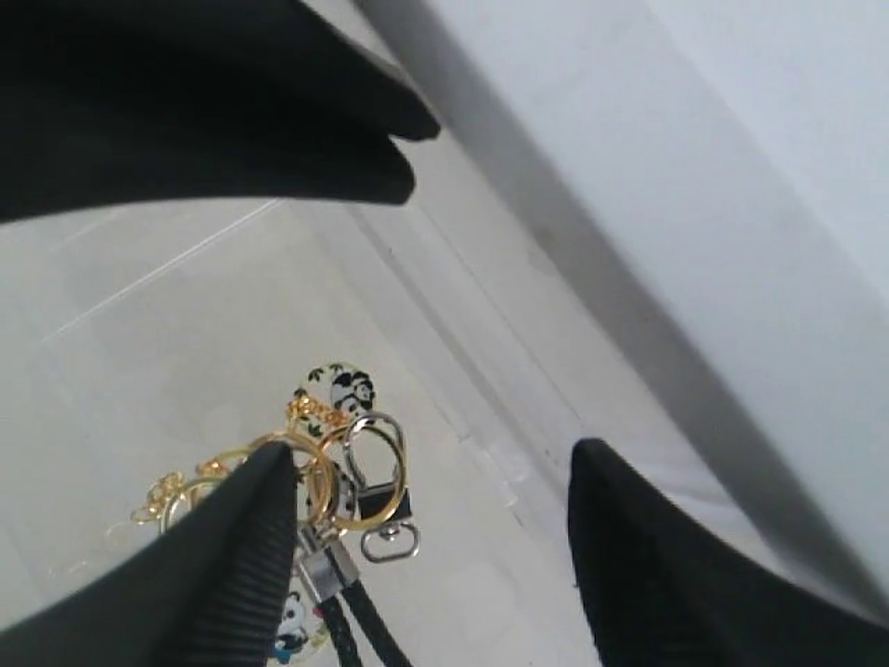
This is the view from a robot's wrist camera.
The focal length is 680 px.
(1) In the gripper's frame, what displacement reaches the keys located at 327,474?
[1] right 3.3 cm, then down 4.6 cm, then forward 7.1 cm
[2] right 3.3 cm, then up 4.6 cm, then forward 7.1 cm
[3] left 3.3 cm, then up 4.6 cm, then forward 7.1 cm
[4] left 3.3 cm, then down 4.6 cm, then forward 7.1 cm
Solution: [4]
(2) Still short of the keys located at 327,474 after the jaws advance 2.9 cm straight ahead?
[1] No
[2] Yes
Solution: [2]
